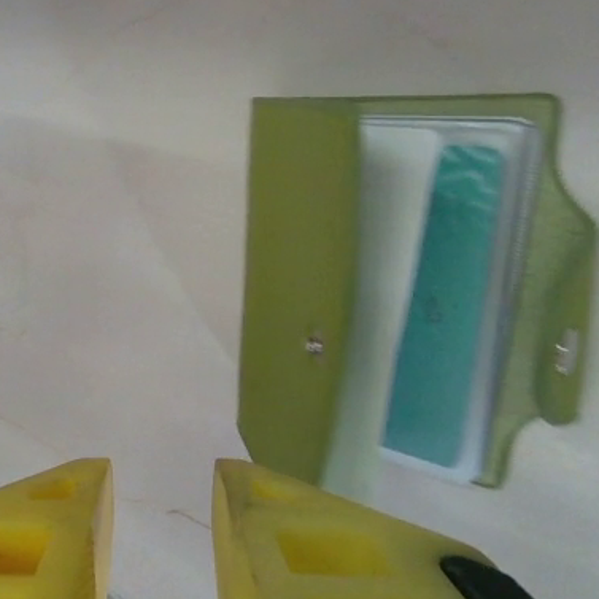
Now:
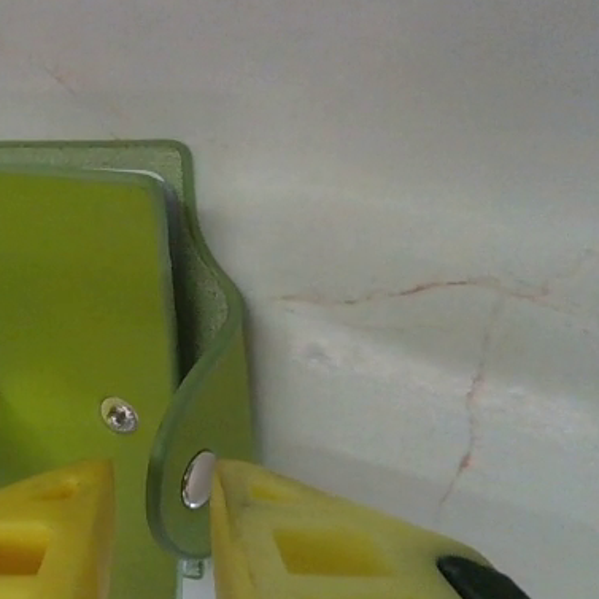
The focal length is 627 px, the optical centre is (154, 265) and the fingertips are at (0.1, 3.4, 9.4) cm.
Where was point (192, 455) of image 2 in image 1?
[555, 336]
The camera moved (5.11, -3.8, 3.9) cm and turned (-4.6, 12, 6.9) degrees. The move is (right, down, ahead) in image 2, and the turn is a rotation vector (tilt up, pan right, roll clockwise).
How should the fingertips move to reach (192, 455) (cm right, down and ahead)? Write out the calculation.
Match in image 1: (555, 336)
Lens distortion: small
With the camera's turn undone = (555, 336) rotated by (4.6, -12, -6.9) degrees = (391, 245)
Parallax in y = 245 - 455 = -210 px
Pixels from centre = 245 - 265 = -20 px
Depth = (focal length × move down - pixels from centre × move ahead) / parallax = (627 × (-3.8) - (-20) × 3.9) / (-210) = (-2382.6 - (-78)) / (-210) = -2304.6 / (-210) = 11.0 cm
Right of the camera = (x - centre x) × depth / focal length = (192 - 154) × 11.0 / 627 = 0.7 cm
Down from the camera = (y - centre y) × depth / focal length = (455 - 265) × 11.0 / 627 = 3.3 cm
Offset = (right, down, depth) - fingertips = (0.7, 3.3, 11.0) - (0.1, 3.4, 9.4) = (0.6, -0.1, 1.6) cm
Between the fingers? maybe
